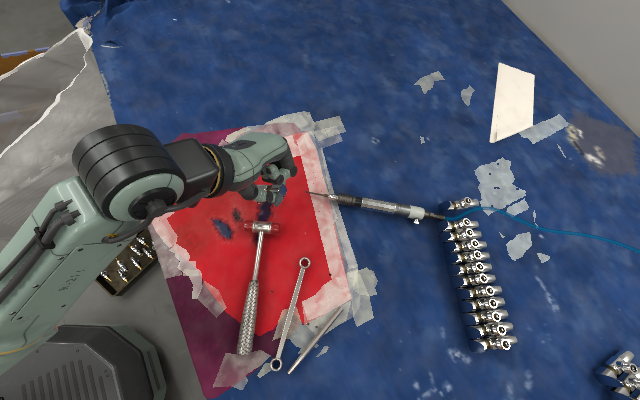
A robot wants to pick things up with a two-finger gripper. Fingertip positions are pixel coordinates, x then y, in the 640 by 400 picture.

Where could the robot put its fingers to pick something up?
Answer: [[317, 321], [331, 336]]

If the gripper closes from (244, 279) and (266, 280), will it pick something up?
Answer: Yes

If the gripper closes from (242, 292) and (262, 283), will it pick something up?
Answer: Yes

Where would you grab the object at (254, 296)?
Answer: [[244, 282], [265, 281]]

